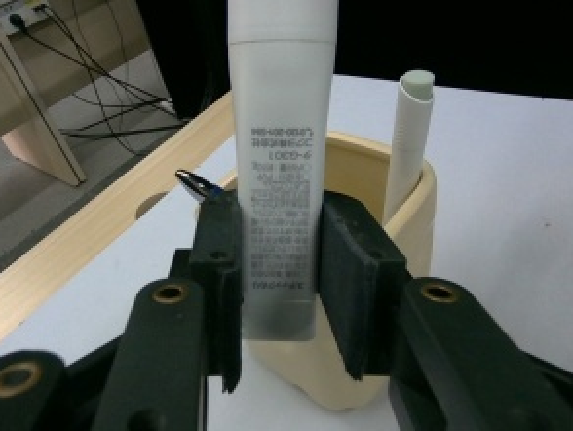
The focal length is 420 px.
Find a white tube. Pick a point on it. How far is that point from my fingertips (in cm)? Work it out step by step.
Where the fingertips would meet: at (279, 225), depth ≈ 11.4 cm
White tube: at (414, 104), depth ≈ 14.8 cm
Forward = object depth - fingertip depth = 14.8 - 11.4 = 3.4 cm
Right of the fingertips ≈ 5.0 cm
Down from the fingertips ≈ -4.0 cm
Distance = sqrt(forward^2 + right^2 + down^2) = sqrt(3.4^2 + 5.0^2 + (-4.0)^2) = 7.2 cm
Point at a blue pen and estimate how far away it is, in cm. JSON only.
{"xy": [199, 186], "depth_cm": 17.6}
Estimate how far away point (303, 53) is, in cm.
8.3
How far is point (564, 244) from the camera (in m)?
0.259
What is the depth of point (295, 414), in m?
0.219
